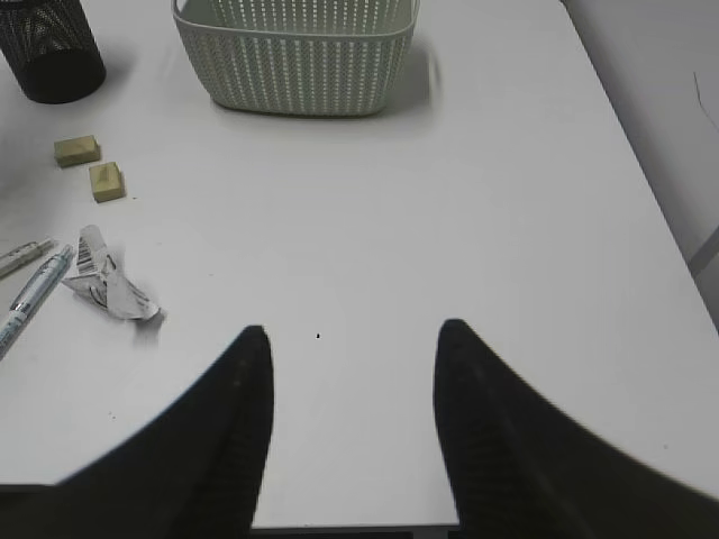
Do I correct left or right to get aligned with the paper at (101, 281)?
left
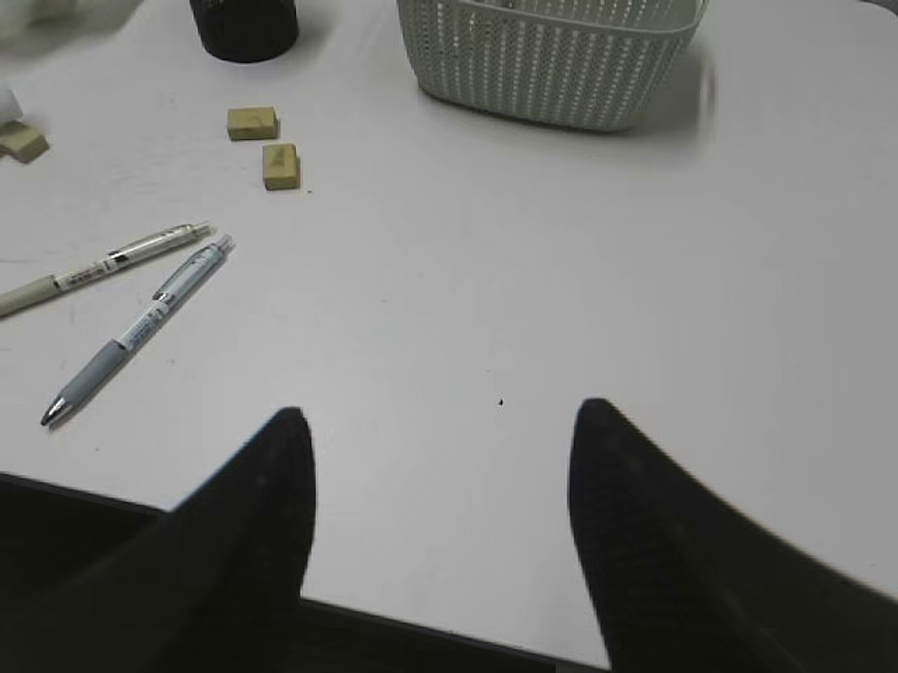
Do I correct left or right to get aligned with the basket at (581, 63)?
right
